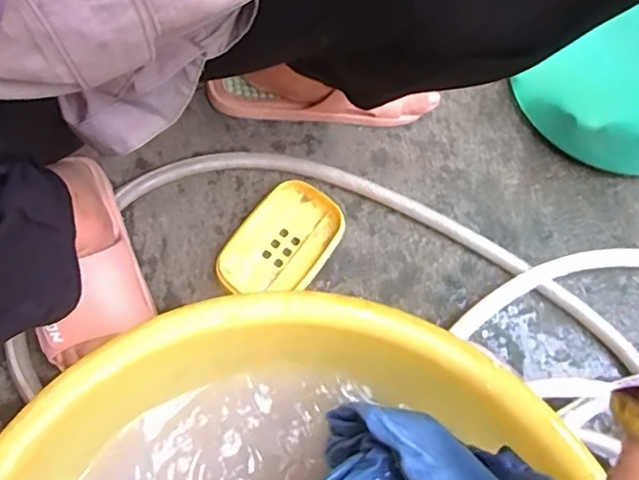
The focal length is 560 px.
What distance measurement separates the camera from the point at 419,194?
0.656 meters

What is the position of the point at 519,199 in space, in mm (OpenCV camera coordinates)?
(235, -48, 677)

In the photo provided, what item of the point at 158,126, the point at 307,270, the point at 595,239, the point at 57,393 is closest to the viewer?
the point at 158,126

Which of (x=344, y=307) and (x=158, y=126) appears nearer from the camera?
(x=158, y=126)

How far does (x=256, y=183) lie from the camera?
0.630m

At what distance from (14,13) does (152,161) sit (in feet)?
1.562

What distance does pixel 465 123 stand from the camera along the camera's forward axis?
27.81 inches

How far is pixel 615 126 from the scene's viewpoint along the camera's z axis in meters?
0.605

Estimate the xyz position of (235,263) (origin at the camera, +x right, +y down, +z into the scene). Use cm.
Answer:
(-9.0, 2.4, 59.1)

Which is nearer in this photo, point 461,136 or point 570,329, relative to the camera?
point 570,329

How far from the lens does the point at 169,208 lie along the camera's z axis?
1.990ft

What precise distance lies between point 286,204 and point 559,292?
309mm

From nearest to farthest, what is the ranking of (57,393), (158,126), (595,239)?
(158,126), (57,393), (595,239)

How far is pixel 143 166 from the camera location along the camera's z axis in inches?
24.71

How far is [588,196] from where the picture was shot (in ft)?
2.261

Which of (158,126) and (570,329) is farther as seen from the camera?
(570,329)

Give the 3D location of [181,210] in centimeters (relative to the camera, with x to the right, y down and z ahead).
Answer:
(-15.3, -3.3, 60.8)

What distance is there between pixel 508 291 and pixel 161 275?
37.2 cm

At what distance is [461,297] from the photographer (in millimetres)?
619

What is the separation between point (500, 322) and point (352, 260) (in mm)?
171

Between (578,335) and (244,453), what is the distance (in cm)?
38.0

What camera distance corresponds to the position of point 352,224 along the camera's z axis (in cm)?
63.2

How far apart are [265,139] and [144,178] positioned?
5.77 inches
